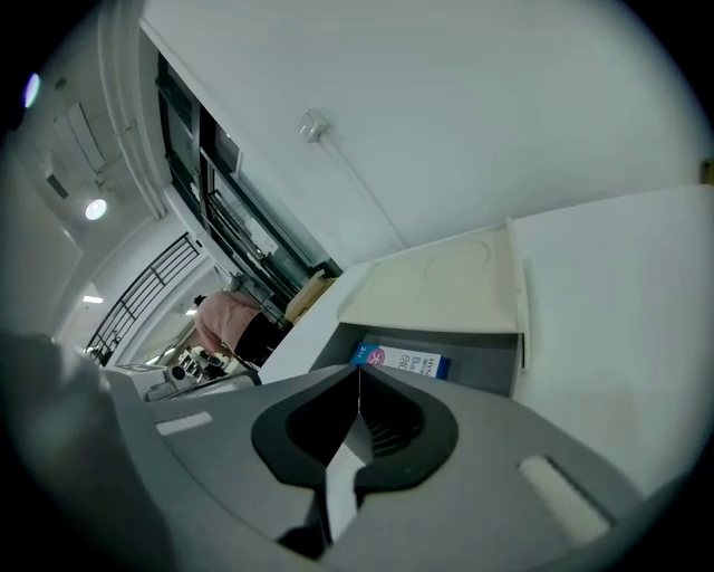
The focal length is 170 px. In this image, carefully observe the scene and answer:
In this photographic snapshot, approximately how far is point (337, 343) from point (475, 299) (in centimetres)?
20.5

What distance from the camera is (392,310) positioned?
0.641 feet

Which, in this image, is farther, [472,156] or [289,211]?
[289,211]

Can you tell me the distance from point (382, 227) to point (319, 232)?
32.0 cm

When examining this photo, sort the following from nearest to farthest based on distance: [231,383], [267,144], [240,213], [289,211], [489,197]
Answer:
[231,383] < [489,197] < [267,144] < [289,211] < [240,213]

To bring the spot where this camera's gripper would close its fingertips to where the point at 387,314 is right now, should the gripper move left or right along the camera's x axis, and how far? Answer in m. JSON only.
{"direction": "right", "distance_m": 0.045}

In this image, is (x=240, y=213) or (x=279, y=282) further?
(x=279, y=282)

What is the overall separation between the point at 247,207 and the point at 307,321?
1590mm

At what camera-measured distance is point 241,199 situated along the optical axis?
1443 millimetres

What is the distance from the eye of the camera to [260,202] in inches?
58.95

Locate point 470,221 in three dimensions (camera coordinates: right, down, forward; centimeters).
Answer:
(32.7, -17.3, 40.9)

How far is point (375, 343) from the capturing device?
0.858ft

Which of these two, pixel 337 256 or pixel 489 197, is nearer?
pixel 489 197

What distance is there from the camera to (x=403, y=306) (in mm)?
187

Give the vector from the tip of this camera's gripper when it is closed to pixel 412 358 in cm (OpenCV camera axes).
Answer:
(7.1, 3.2, 6.8)

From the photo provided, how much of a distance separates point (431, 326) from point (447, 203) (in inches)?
16.70

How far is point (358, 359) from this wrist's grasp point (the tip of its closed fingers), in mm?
135

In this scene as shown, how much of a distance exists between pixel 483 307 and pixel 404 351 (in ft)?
0.35

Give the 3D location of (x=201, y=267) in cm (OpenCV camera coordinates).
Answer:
(-452.6, -43.8, 388.5)

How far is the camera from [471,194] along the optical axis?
1.176ft

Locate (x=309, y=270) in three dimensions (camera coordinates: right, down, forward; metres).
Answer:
(-0.528, -0.133, 1.881)

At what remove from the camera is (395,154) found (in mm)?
392

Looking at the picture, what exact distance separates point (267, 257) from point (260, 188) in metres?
1.15

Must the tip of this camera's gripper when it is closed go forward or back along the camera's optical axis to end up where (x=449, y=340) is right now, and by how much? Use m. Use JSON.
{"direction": "forward", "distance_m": 0.066}

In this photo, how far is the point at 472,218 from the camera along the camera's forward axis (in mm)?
398

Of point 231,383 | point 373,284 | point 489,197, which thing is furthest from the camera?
point 489,197

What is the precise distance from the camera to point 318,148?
48.1cm
